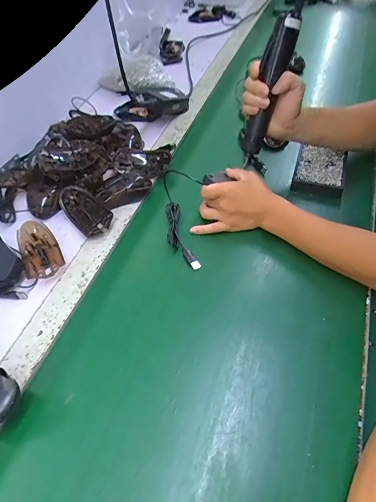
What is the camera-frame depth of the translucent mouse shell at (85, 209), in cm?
59.4
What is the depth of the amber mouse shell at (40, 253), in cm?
54.7
